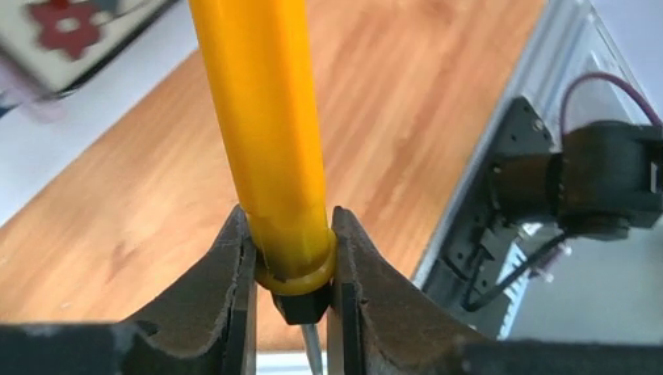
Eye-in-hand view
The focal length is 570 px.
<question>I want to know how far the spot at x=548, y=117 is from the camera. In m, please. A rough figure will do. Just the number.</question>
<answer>0.61</answer>
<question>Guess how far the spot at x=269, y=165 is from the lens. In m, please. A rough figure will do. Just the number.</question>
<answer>0.09</answer>
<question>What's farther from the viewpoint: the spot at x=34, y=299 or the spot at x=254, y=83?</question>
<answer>spot at x=34, y=299</answer>
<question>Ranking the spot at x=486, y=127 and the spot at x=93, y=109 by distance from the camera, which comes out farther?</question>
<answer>spot at x=486, y=127</answer>
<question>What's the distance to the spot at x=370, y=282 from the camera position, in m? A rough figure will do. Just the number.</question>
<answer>0.10</answer>
